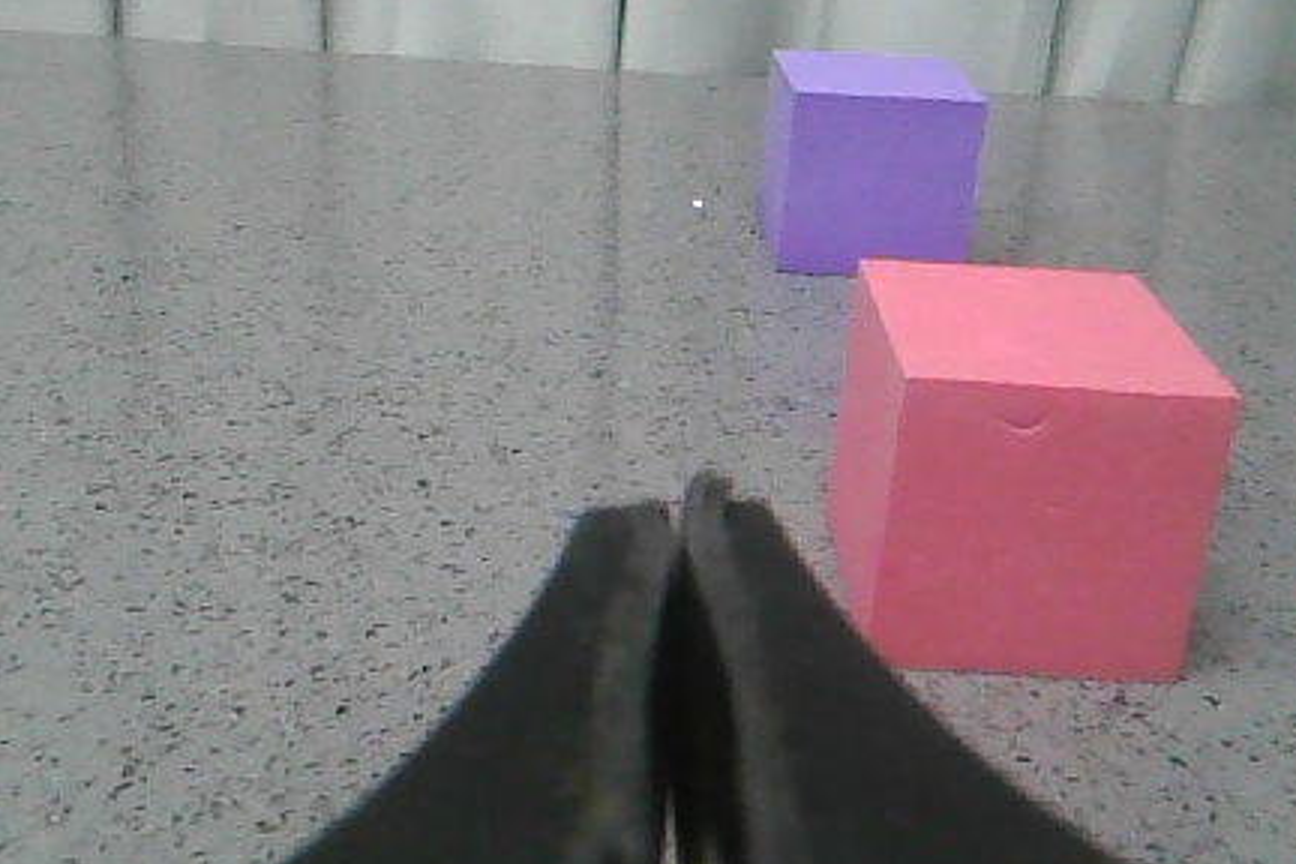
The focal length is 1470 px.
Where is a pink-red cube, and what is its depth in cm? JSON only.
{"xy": [1039, 424], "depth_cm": 26.3}
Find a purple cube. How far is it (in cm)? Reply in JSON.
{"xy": [871, 139], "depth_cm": 45.8}
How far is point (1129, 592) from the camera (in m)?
0.28
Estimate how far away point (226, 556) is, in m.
0.30
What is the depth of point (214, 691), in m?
0.26
